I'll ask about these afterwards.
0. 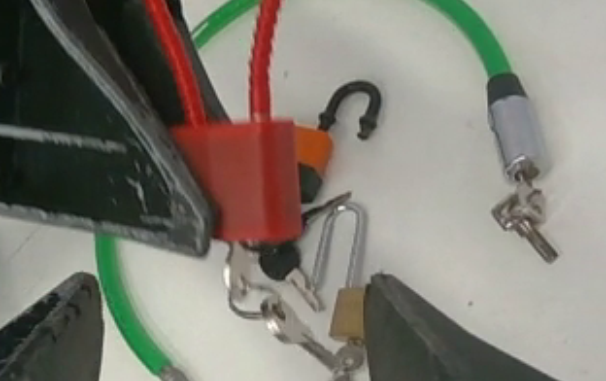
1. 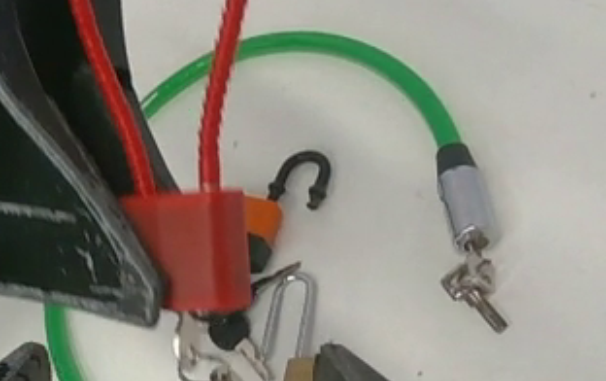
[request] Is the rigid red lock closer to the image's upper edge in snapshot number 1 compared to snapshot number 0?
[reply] No.
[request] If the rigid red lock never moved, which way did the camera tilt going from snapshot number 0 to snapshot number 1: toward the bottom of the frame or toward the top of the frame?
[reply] Toward the top of the frame.
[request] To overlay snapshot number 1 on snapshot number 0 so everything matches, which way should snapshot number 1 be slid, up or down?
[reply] Up.
